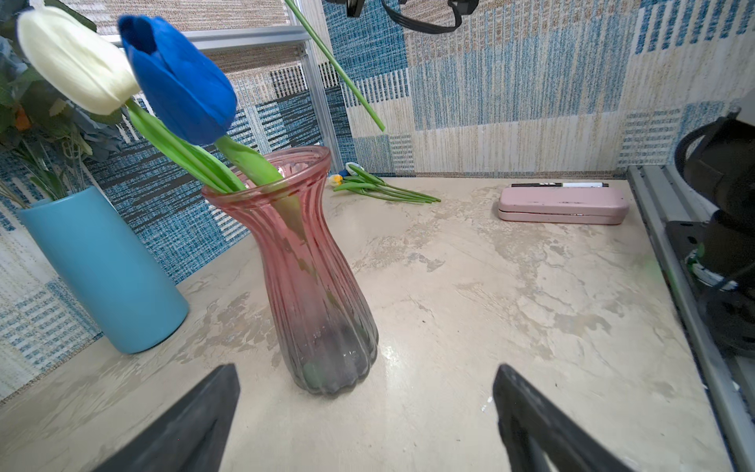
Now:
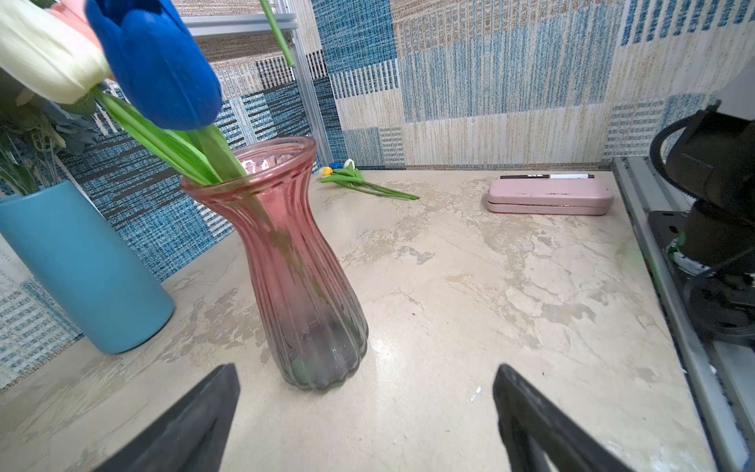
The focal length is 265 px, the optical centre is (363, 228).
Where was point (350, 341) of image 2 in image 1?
[360, 347]
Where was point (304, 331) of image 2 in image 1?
[315, 336]
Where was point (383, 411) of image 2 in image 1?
[393, 418]
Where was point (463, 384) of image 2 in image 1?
[474, 394]
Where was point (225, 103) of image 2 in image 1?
[240, 112]
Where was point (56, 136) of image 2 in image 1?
[83, 144]
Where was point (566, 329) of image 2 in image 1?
[580, 341]
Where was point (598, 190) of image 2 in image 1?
[613, 199]
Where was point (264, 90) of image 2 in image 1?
[278, 99]
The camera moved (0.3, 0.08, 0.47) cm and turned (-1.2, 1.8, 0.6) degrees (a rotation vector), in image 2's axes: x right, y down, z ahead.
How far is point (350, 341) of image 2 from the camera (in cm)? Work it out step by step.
Match in image 1: (360, 347)
Lens distortion: small
Corrected for the turn = (360, 347) rotated by (1.2, -1.8, -0.6) degrees = (353, 341)
Disparity in x = 353 − 350 = 3 px, too small to triangulate
Depth by eye ≈ 25.9 cm
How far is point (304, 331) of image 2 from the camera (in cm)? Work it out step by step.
Match in image 1: (315, 336)
Lens distortion: small
Corrected for the turn = (315, 336) rotated by (1.2, -1.8, -0.6) degrees = (308, 331)
Disparity in x = 308 − 304 = 4 px, too small to triangulate
Depth by eye ≈ 23.4 cm
